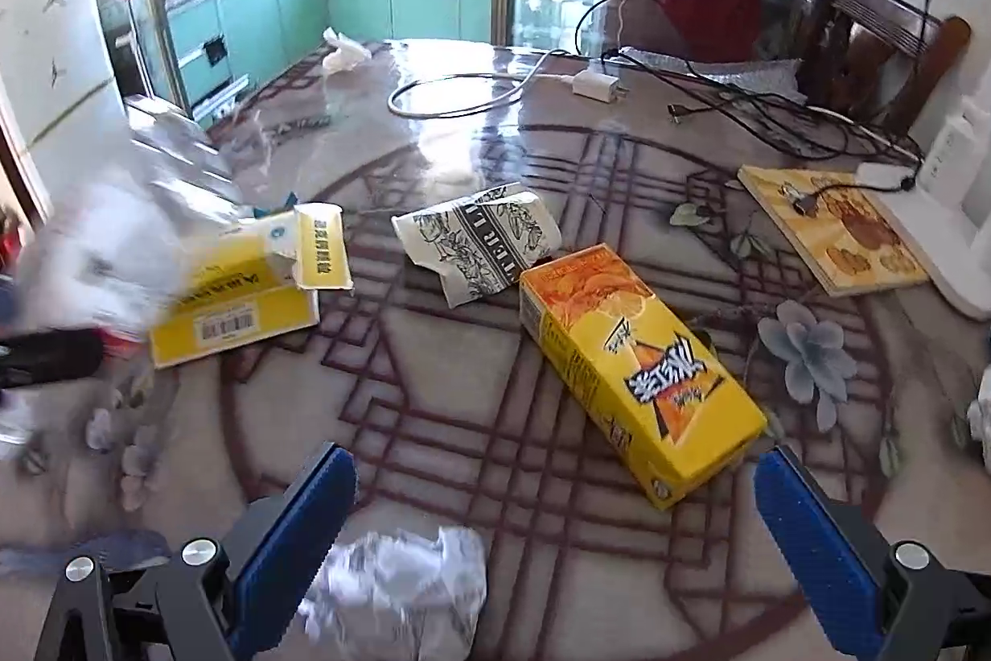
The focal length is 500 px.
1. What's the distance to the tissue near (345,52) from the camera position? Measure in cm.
51.0 cm
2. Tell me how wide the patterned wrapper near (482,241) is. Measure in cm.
8.1 cm
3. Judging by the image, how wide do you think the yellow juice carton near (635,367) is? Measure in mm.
64 mm
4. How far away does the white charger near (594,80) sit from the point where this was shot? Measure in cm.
47.9 cm
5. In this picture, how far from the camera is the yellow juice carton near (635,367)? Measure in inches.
8.6 in
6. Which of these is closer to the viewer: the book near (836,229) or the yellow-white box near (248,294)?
the yellow-white box
